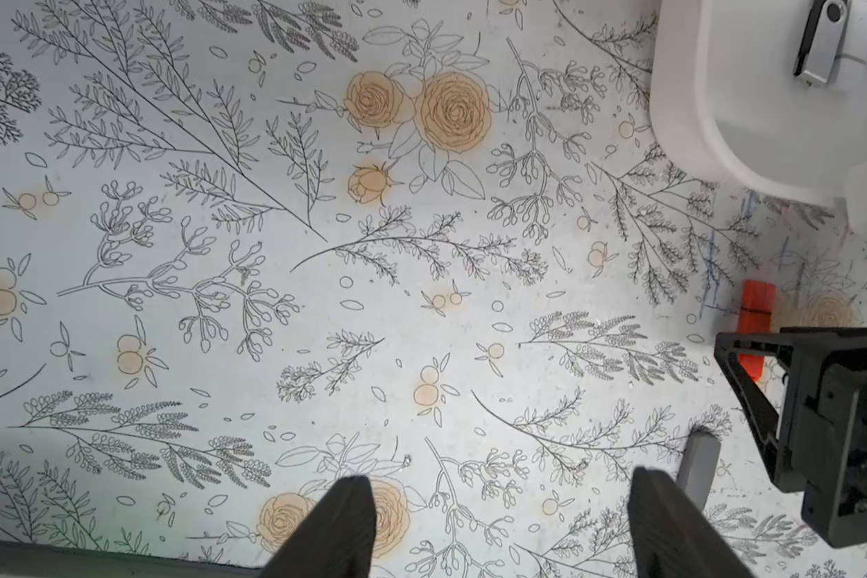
What's the distance to the red drive at pixel x=757, y=298 from the camera position? Tell me briefly.
The camera sees the red drive at pixel x=757, y=298 at a depth of 278 mm.
does the gripper need to shift right to line up with the red drive at pixel x=757, y=298
yes
